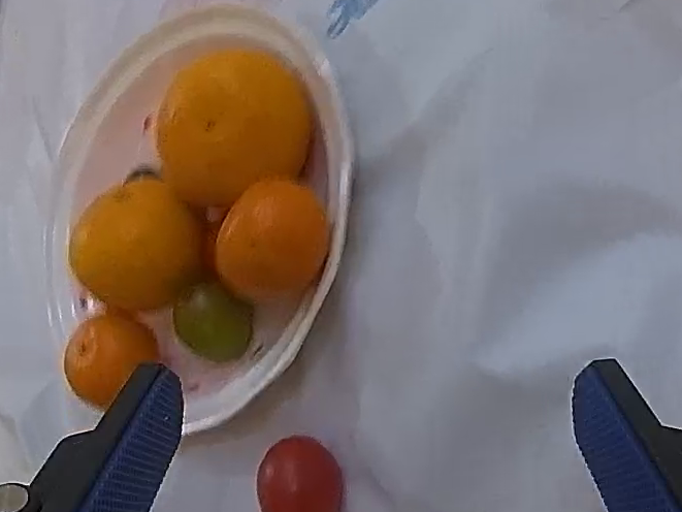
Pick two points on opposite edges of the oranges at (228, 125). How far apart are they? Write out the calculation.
True span: about 6.4 cm
Edge pixels: (157, 154), (308, 93)
Span in the image = sqrt((308 - 157)^2 + (154 - 93)^2) = 163 px
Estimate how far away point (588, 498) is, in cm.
15.4
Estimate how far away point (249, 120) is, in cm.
22.7
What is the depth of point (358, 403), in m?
0.215
